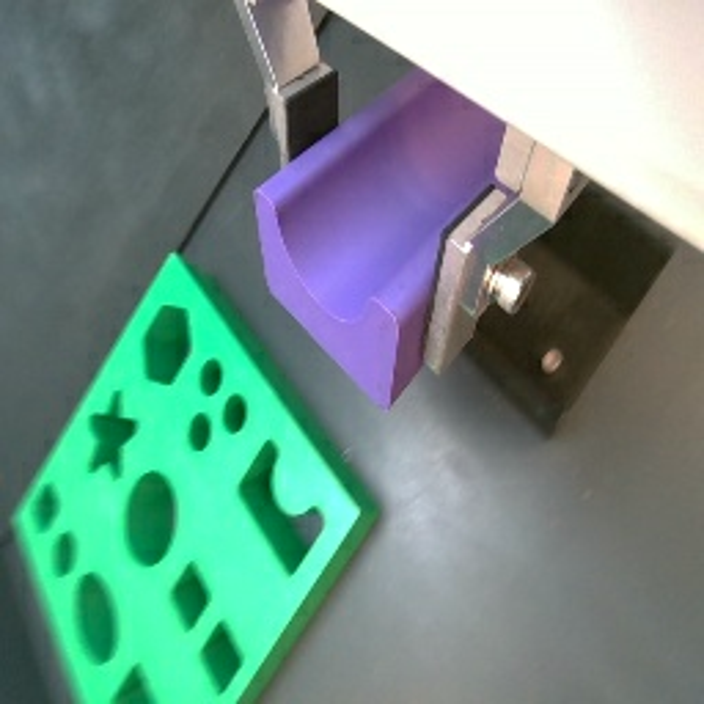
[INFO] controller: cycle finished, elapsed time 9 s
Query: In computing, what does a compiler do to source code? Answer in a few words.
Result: Translates it into machine code
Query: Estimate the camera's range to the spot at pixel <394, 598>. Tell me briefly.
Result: The distance between the lens and the spot at pixel <394, 598> is 29.9 cm.
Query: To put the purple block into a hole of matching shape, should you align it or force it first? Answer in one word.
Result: Align
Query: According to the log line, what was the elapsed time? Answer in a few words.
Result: 9 s
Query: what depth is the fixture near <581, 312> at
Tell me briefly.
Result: The fixture near <581, 312> sits 28.0 cm from the camera.
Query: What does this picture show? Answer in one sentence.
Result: A gripper holds a purple block with a curved channel above a dark surface, near a green board with cut-outs of various shapes.
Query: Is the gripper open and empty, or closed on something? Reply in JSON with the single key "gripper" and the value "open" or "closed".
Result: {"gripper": "closed"}
